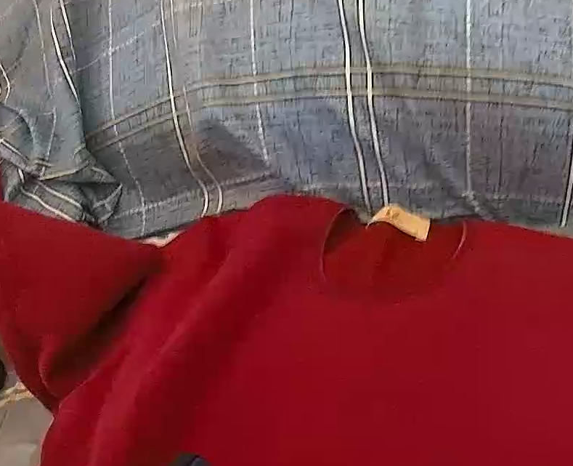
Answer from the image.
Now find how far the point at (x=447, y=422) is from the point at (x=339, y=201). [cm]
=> 19.1
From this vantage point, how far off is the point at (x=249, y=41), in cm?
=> 29.5
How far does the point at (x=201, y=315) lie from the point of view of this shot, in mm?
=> 222
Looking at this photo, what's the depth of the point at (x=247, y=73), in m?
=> 0.301
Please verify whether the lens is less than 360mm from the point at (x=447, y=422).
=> Yes
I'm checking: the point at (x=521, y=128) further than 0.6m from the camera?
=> No
